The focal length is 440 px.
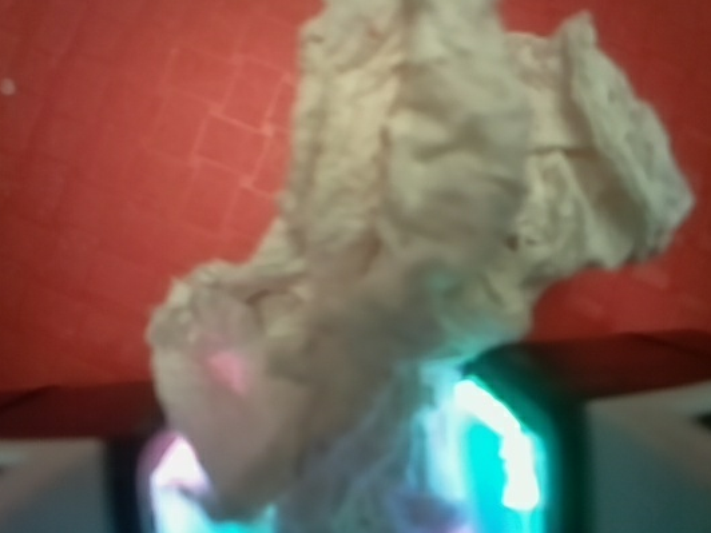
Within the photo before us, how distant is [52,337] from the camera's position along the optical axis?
64 millimetres

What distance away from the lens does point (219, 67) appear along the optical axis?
6.4 cm

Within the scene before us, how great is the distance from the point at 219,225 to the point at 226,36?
28mm

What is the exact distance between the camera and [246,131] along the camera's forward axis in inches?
2.55

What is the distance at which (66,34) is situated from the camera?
0.062 metres

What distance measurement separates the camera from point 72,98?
63 mm

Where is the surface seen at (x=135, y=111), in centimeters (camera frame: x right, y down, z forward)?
(-3.3, -2.3, 6.4)

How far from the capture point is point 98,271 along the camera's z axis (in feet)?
0.211

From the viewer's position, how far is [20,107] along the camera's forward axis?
0.062 metres

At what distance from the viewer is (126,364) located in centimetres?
6.5

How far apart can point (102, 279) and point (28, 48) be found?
0.123ft

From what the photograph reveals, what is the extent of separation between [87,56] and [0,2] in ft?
0.059

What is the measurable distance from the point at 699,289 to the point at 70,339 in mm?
101

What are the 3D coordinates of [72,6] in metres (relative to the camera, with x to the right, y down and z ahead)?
(-0.043, -0.040, 0.062)

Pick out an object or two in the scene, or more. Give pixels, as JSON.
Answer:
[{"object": "white paper", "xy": [416, 193]}]
